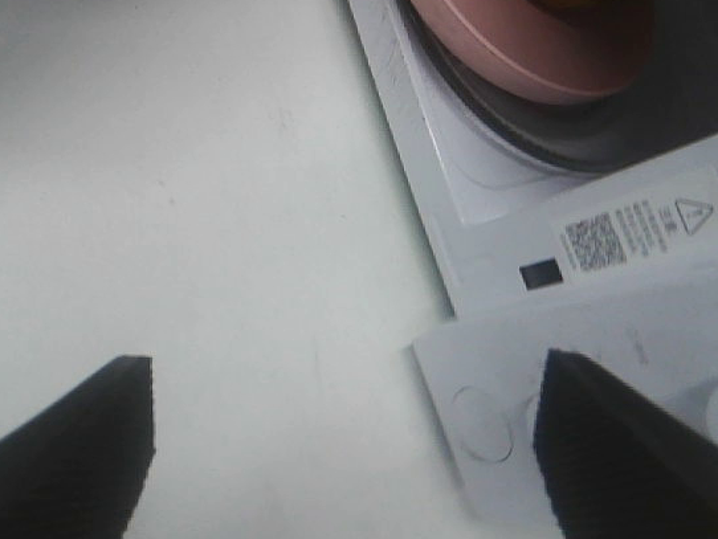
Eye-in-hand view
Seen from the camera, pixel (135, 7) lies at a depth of three hundred sixteen millimetres.
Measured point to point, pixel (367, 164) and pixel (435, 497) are one hundred eighty-one millimetres apart.
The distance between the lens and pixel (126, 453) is one hundred five millimetres.
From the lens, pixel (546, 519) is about two hundred ninety-six millimetres away.
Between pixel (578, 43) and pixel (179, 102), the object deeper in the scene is pixel (578, 43).
